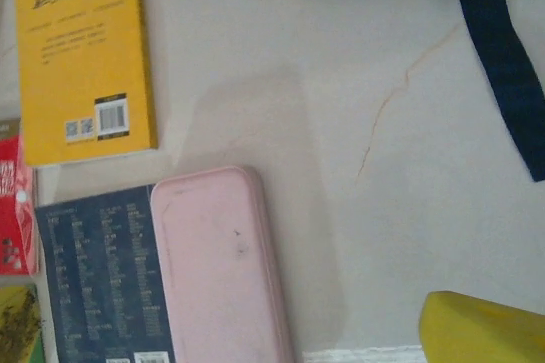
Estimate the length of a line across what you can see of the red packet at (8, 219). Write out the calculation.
Actual size ≈ 16.0 cm
Opposite edges: (5, 121), (11, 274)
Size in the image = √((11 − 5)² + (274 − 121)²) = 153 px
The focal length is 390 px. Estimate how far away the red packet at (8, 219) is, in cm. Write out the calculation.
Distance = focal length × actual size ÷ size in the image = 390 × 16.0 ÷ 153 = 40.8 cm
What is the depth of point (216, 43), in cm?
32.9
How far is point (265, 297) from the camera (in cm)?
28.0
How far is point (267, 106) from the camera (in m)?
0.31
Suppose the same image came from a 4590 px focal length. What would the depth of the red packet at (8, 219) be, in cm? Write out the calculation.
Distance = focal length × actual size ÷ size in the image = 4590 × 16.0 ÷ 153 = 480.0 cm
